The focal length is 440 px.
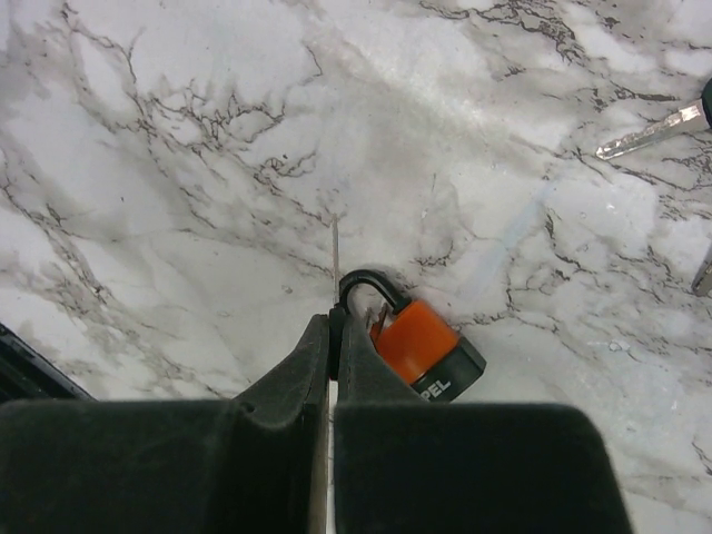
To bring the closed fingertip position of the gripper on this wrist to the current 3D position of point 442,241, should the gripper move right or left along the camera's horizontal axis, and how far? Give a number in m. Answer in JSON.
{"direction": "right", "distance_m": 0.043}

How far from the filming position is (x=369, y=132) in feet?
0.64

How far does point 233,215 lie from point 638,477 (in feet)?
0.74

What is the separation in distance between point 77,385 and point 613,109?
345 millimetres

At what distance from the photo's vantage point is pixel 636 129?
0.16 metres

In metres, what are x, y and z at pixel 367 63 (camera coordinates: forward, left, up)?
(0.191, -0.004, 0.090)

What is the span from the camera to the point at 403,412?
34mm

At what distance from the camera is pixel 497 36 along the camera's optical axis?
17.3 cm

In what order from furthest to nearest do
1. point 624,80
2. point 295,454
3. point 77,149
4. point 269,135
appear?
1. point 77,149
2. point 269,135
3. point 624,80
4. point 295,454

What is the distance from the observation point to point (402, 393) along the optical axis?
8.3cm

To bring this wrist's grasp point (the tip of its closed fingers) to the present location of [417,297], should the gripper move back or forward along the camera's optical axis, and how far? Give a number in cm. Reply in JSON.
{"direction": "forward", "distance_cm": 5.5}

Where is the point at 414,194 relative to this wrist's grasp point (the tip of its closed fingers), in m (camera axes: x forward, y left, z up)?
(0.047, -0.031, 0.053)

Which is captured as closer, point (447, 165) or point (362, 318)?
point (447, 165)

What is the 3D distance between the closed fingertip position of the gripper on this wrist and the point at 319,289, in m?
0.07

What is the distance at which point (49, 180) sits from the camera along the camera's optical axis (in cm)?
26.3

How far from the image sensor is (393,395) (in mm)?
81

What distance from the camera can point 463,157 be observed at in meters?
0.19

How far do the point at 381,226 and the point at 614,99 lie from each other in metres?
0.10

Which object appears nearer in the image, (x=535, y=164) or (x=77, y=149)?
(x=535, y=164)

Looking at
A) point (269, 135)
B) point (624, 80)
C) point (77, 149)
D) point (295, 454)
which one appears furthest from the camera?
point (77, 149)

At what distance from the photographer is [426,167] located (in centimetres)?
19.1

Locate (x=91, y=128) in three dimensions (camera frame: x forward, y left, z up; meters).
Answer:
(0.245, 0.152, 0.080)

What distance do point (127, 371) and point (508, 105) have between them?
0.867ft

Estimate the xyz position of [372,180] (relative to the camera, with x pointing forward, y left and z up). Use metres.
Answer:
(0.200, -0.006, 0.041)

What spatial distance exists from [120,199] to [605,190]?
0.25 metres

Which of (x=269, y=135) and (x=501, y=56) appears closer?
(x=501, y=56)

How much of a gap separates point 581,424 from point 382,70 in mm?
184
